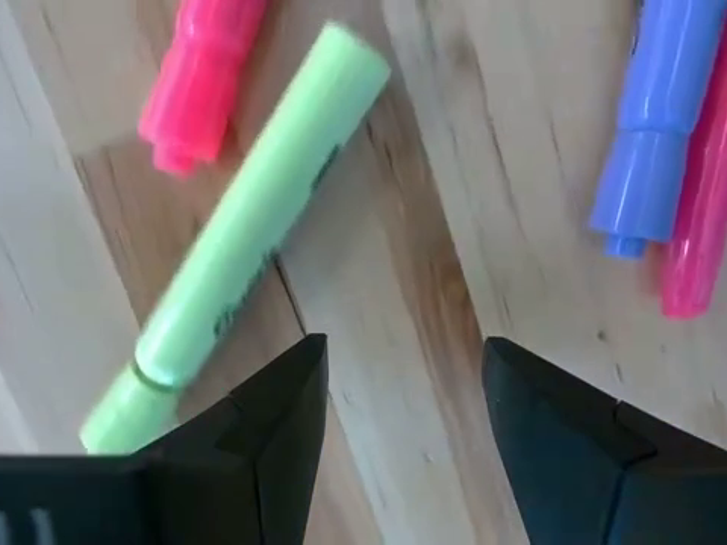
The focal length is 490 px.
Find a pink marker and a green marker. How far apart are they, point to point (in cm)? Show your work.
Pink marker: at (721, 135), depth ~ 10.9 cm
Green marker: at (341, 77), depth ~ 10.4 cm
Gap in the image plane ~ 8.6 cm
Depth gap = 10.9 - 10.4 = 0.5 cm
Distance = sqrt(gap in the image plane**2 + depth gap**2) = sqrt(8.6**2 + 0.5**2) = 8.6 cm
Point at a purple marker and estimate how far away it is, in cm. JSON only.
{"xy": [680, 23], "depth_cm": 10.2}
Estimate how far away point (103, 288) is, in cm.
13.0
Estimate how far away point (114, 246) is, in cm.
12.8
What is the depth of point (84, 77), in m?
0.12
